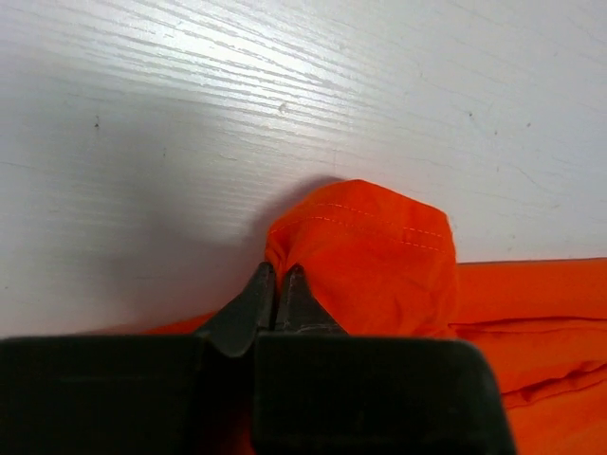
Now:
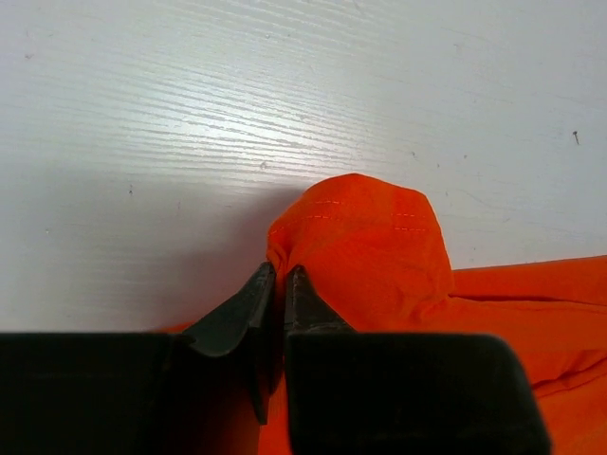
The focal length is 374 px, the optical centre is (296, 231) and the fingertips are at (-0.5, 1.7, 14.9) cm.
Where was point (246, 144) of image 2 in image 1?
[263, 76]
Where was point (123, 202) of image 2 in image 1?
[90, 140]
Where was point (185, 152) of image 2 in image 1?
[177, 76]
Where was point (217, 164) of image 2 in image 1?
[221, 99]
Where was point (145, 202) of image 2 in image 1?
[117, 142]
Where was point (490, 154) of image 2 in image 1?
[557, 125]
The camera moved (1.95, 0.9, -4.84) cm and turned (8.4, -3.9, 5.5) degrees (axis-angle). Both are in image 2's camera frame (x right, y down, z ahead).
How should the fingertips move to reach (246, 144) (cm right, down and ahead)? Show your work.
Match in image 1: (263, 76)
Lens distortion: small
With the camera's turn undone = (263, 76) rotated by (-8.4, 3.9, -5.5) degrees = (278, 140)
Disparity in x = 278 - 246 = 32 px
Pixels from centre = 278 - 296 = -18 px
Depth = (focal length × move right - pixels from centre × move ahead) / disparity = (374 × 1.95 - (-18) × (-4.84)) / 32 = (729.3 - 87.12) / 32 = 642.18 / 32 = 20.1 cm
Right of the camera = (x - centre x) × depth / focal length = (246 - 296) × 20.1 / 374 = -2.7 cm
Down from the camera = (y - centre y) × depth / focal length = (144 - 231) × 20.1 / 374 = -4.7 cm
From the fingertips = (right, down, depth) - fingertips = (-2.7, -4.7, 20.1) - (-0.5, 1.7, 14.9) = (-2.2, -6.4, 5.2) cm
Is that point where the fingertips would close? no
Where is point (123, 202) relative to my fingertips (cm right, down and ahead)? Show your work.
Match in image 1: (90, 140)
Lens distortion: small
With the camera's turn undone = (90, 140) rotated by (-8.4, 3.9, -5.5) degrees = (121, 216)
Disparity in y = 216 - 202 = 14 px
Pixels from centre = 216 - 231 = -15 px
Depth = (focal length × move down - pixels from centre × move ahead) / disparity = (374 × 0.9 - (-15) × (-4.84)) / 14 = (336.6 - 72.6) / 14 = 264 / 14 = 18.9 cm
Right of the camera = (x - centre x) × depth / focal length = (123 - 296) × 18.9 / 374 = -8.7 cm
Down from the camera = (y - centre y) × depth / focal length = (202 - 231) × 18.9 / 374 = -1.5 cm
From the fingertips = (right, down, depth) - fingertips = (-8.7, -1.5, 18.9) - (-0.5, 1.7, 14.9) = (-8.2, -3.2, 4.0) cm
Is that point where the fingertips would close? no
